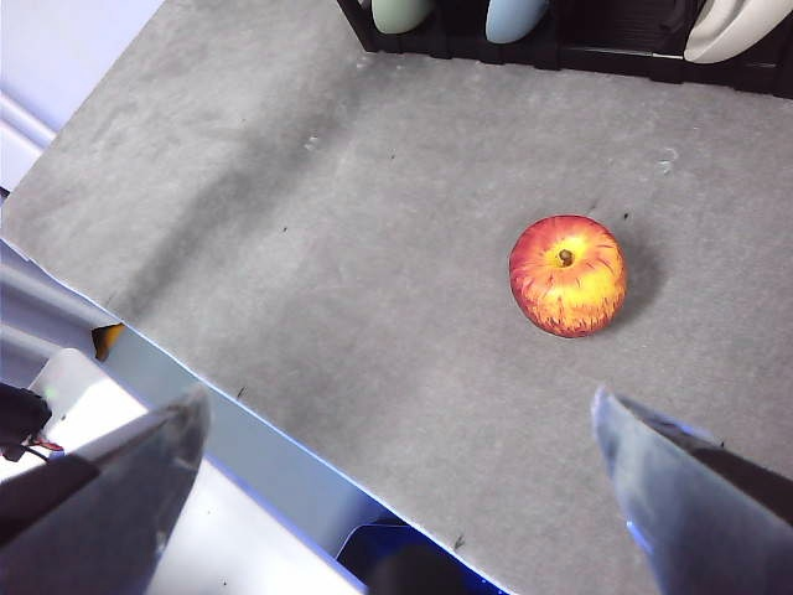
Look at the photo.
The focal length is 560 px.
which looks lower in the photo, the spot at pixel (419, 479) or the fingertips The spot at pixel (419, 479)
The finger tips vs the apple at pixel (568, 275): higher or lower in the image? Lower
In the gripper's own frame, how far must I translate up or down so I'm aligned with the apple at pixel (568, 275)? Down by 3.5 cm
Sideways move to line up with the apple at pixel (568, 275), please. Right by 9.5 cm
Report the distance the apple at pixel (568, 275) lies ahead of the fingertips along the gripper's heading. 19.2 cm
